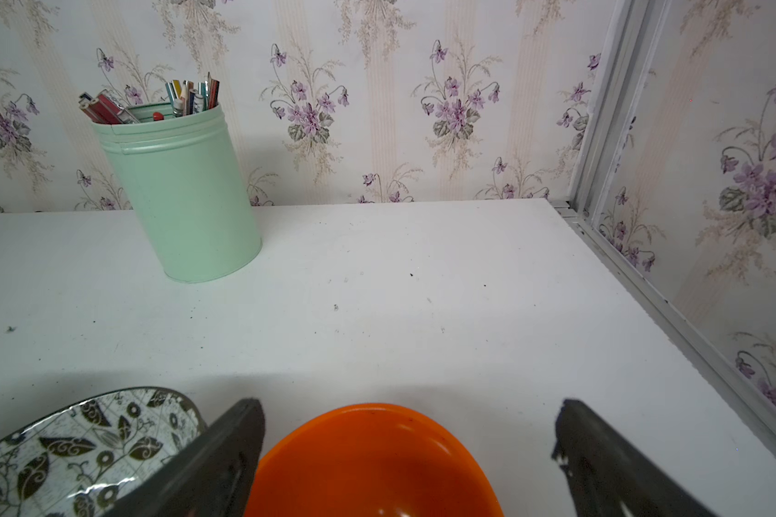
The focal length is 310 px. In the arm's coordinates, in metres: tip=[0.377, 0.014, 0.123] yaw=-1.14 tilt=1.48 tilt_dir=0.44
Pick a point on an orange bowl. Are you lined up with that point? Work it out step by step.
Orange bowl: pixel (374, 460)
Going straight down, the gripper lands: below the picture
Gap right in the picture: about -0.016 m
Gap up in the picture: about 0.023 m
Picture right, in the arm's axes = (cos(yaw), sin(yaw)) = (cos(-1.14), sin(-1.14)) = (0.418, -0.909)
Picture up, in the arm's axes = (-sin(yaw), cos(yaw)) = (0.909, 0.418)
Move = gap right * picture right + gap up * picture up = -0.016 * (0.418, -0.909) + 0.023 * (0.909, 0.418) = (0.014, 0.024) m
New position = tip + move = (0.377, 0.014) + (0.014, 0.024) = (0.391, 0.038) m
Distance to move = sqrt(0.014^2 + 0.024^2) = 0.028 m
Lined up (within 0.02 m)? 0.028 >= 0.02, so no
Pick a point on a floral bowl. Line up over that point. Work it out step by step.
Floral bowl: pixel (67, 464)
Going straight down, the gripper lands: below the picture
Gap right in the picture: about -0.169 m
Gap up in the picture: about 0.019 m
Picture right, in the arm's axes = (cos(yaw), sin(yaw)) = (cos(-1.14), sin(-1.14)) = (0.418, -0.909)
Picture up, in the arm's axes = (-sin(yaw), cos(yaw)) = (0.909, 0.418)
Move = gap right * picture right + gap up * picture up = -0.169 * (0.418, -0.909) + 0.019 * (0.909, 0.418) = (-0.053, 0.162) m
New position = tip + move = (0.377, 0.014) + (-0.053, 0.162) = (0.324, 0.176) m
Distance to move = sqrt((-0.053)^2 + 0.162^2) = 0.170 m
Lined up before the move (within 0.02 m)? 0.170 >= 0.02, so no
